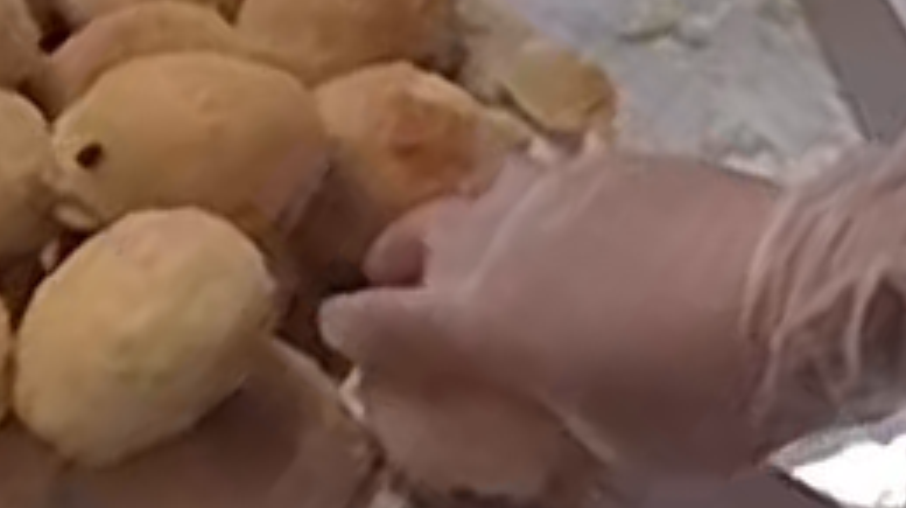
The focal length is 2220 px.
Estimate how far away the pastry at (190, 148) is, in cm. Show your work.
Opposite edges: (53, 148), (328, 148)
Physical span ≈ 7.4 cm
Span in the image = 328 - 53 = 275 px
Distance = focal length × physical span / span in the image = 2220 × 7.4 / 275 = 59.7 cm
